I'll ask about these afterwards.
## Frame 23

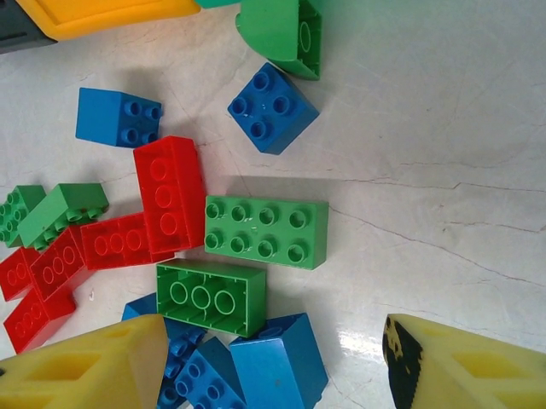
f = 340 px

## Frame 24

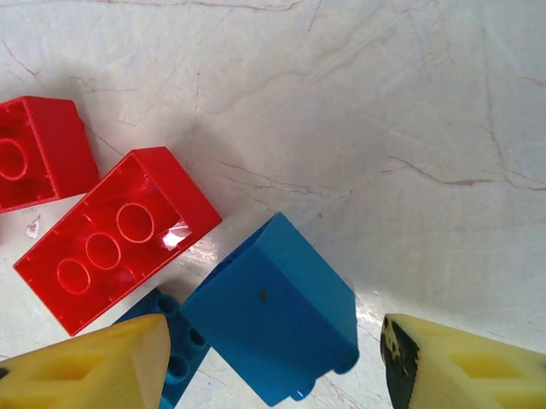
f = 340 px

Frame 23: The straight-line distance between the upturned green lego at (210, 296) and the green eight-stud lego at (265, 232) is 1.9 inches.
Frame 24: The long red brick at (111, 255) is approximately 1.2 inches in width.
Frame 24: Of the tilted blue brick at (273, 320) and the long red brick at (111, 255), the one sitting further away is the long red brick.
